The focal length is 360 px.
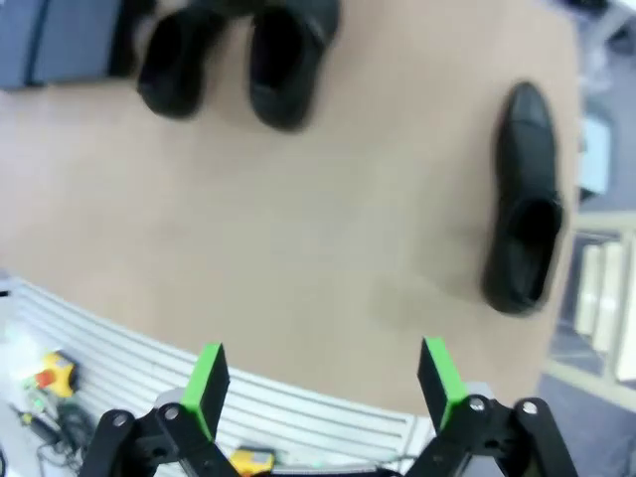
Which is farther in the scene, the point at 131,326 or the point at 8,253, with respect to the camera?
the point at 8,253

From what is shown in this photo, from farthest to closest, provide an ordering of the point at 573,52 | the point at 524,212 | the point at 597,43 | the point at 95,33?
the point at 597,43 → the point at 95,33 → the point at 573,52 → the point at 524,212

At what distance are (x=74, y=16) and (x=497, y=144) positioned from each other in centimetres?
65.9

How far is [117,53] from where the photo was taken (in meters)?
0.423

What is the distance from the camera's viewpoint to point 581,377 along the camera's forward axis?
2.148 ft

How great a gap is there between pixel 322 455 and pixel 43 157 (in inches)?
29.21

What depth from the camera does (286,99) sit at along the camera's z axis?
353 millimetres

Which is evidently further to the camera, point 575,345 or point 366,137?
point 575,345

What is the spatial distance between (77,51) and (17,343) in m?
0.687

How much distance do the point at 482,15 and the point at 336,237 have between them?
37.1 cm

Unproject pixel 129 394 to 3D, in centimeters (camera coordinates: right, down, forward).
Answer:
(-39.4, 31.2, 63.7)

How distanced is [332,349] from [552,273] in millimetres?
267

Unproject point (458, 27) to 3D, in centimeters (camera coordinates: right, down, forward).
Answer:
(18.7, -29.1, 39.7)

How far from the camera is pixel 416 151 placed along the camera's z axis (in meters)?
0.410

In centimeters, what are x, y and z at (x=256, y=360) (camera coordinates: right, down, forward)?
(-8.0, 14.9, 44.5)

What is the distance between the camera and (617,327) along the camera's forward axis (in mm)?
575

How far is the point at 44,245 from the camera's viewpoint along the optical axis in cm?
51.0

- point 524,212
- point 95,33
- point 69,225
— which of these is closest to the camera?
point 524,212

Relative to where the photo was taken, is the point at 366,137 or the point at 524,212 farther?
the point at 366,137

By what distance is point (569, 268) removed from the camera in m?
1.171

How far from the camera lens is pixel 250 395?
1.936ft

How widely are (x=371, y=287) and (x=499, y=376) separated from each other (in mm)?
203

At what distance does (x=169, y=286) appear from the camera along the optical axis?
464 millimetres
